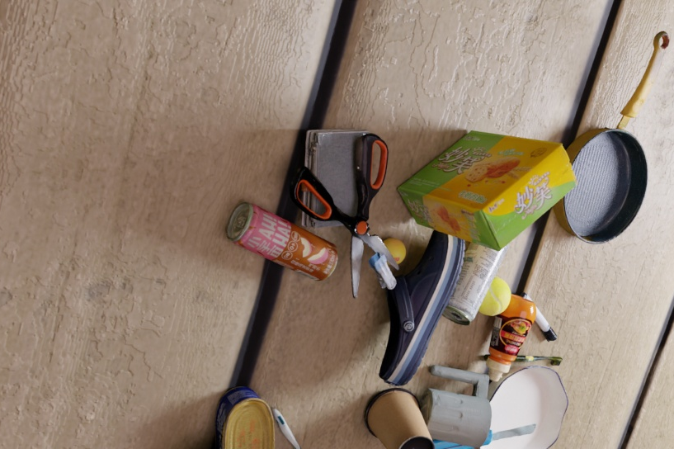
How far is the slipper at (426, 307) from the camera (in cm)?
113.4
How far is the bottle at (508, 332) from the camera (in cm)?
127.6
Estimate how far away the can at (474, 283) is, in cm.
118.1
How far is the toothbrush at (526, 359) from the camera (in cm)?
135.5
